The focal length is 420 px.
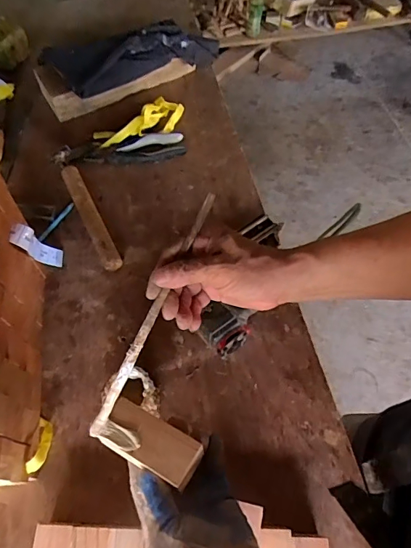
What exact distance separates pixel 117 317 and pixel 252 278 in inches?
14.02

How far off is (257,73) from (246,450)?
242.8 centimetres

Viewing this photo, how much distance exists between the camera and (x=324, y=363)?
1489mm

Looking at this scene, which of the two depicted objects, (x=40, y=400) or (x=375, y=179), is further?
(x=375, y=179)

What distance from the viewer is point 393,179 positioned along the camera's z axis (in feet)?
6.598

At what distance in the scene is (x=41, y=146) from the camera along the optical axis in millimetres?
861

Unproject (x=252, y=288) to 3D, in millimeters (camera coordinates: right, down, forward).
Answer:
(43, 14, 383)

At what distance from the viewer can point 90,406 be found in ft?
2.009

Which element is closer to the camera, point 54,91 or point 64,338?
point 64,338

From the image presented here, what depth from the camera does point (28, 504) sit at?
55.8 centimetres

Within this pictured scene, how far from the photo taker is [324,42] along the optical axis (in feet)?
8.197

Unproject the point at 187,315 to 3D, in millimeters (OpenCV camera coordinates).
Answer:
(-18, 41, 414)

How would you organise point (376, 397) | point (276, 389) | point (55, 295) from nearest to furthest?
1. point (276, 389)
2. point (55, 295)
3. point (376, 397)

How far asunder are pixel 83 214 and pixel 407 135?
2017 millimetres

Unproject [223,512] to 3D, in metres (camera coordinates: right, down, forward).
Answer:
(0.017, 0.225, 0.393)

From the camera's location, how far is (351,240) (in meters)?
0.399

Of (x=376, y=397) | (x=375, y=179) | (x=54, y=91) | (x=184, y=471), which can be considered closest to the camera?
(x=184, y=471)

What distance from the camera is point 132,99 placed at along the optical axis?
92.8cm

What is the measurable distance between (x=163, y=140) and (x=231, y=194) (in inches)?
7.54

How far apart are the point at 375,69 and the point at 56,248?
2.516 metres

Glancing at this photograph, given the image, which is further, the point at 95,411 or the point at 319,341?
the point at 319,341

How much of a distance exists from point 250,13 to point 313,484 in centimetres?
270.0

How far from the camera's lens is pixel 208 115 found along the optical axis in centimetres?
90.9
